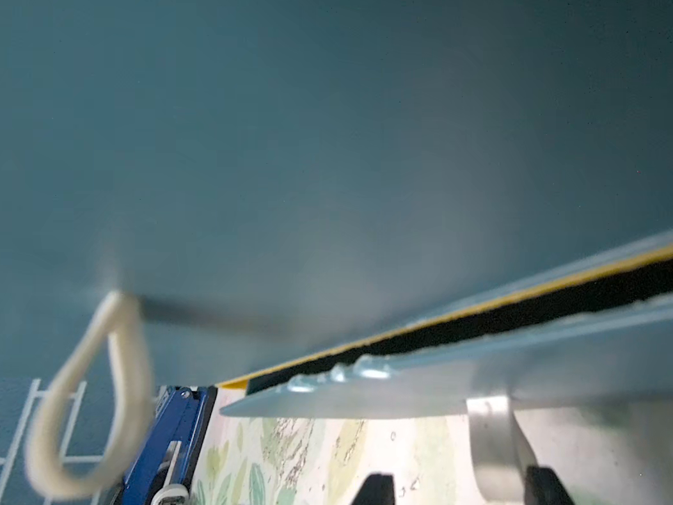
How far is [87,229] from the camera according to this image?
0.181 feet

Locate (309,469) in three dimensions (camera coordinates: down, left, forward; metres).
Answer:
(0.110, 0.012, 0.250)

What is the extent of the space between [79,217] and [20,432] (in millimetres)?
637

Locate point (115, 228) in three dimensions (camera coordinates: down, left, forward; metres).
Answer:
(-0.003, 0.023, 0.054)

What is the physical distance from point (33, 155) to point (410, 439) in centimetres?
16.5

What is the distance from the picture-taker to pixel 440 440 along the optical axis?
6.43 inches

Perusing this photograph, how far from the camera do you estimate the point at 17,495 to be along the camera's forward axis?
57.1 cm

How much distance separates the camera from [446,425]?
0.532ft

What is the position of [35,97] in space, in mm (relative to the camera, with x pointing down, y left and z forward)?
(-12, 24, 44)

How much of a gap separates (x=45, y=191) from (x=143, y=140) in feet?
0.046

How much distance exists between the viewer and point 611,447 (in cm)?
10.3

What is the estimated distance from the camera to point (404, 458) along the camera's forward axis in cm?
18.0

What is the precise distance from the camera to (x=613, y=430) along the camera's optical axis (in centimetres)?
10.3

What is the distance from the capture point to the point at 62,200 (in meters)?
0.052

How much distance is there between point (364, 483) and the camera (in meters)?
0.087
